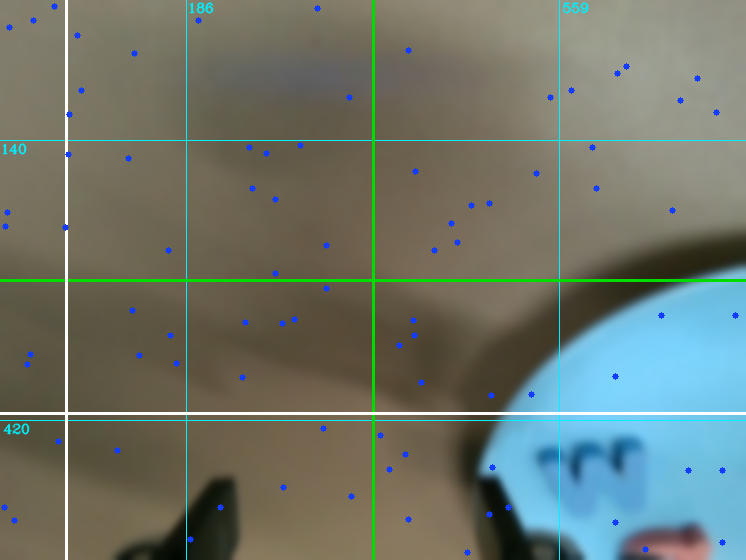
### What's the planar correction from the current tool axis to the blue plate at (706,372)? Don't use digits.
Right twelve centimetres, then up four centimetres

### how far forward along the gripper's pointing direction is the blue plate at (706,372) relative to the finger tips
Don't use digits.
One centimetre

